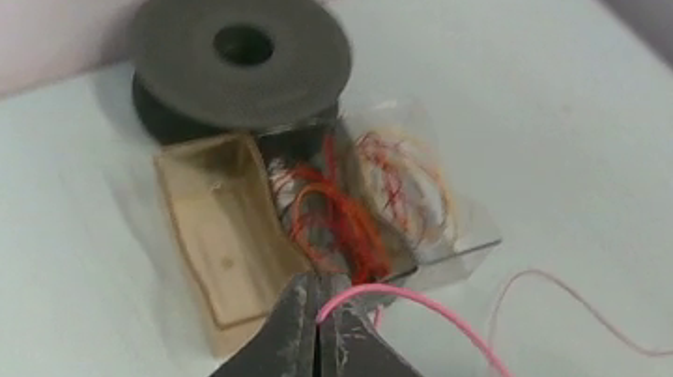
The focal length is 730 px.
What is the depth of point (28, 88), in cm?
66.8
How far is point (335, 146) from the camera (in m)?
0.626
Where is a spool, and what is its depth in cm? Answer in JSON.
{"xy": [240, 53], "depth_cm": 67.0}
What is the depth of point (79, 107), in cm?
66.6
